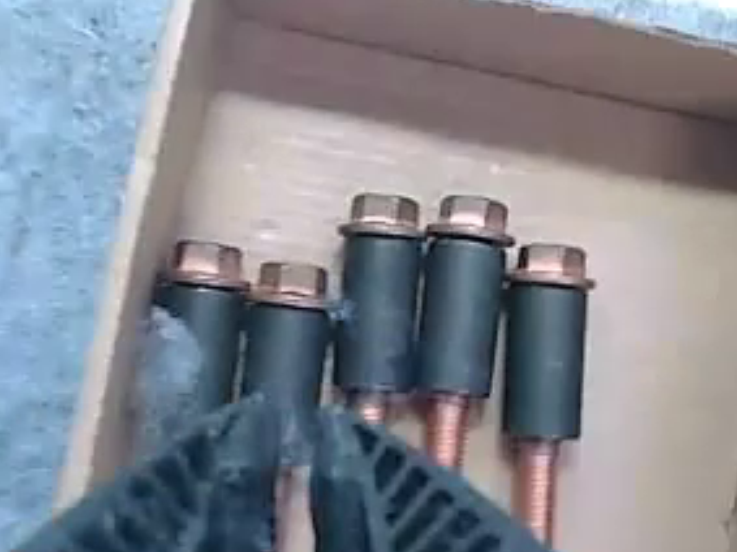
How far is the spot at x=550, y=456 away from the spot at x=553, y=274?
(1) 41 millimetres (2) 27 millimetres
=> (1)
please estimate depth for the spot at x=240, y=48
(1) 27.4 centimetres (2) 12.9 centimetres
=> (1)
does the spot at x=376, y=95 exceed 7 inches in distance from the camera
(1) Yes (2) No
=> (1)
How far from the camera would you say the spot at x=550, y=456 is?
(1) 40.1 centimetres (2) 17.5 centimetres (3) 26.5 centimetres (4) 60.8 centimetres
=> (3)
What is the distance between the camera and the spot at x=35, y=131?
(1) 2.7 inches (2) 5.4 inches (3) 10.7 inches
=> (3)
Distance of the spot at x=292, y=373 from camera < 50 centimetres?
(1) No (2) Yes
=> (2)
